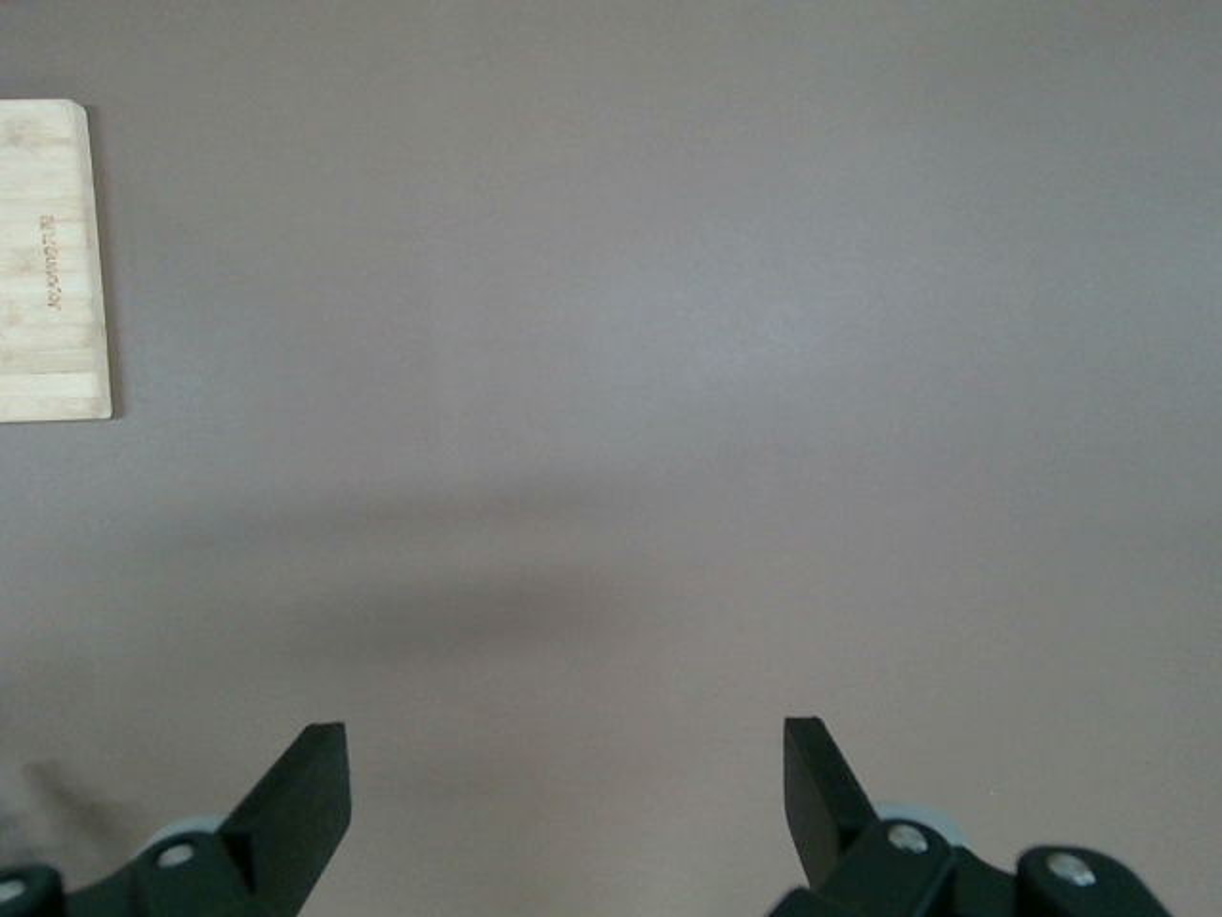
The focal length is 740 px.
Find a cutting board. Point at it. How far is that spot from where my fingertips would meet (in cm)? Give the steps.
Where the fingertips would meet: at (567, 730), depth: about 16.4 cm
Cutting board: at (52, 316), depth: about 55.8 cm
Ahead = object depth - fingertip depth = 55.8 - 16.4 = 39.4 cm
Right of the fingertips: about -41.9 cm
Down from the fingertips: about -17.1 cm
Total distance = sqrt(ahead^2 + right^2 + down^2) = sqrt(39.4^2 + (-41.9)^2 + (-17.1)^2) = 60.0 cm
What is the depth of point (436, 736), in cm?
59.6
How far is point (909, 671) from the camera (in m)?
0.59
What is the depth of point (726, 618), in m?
0.59
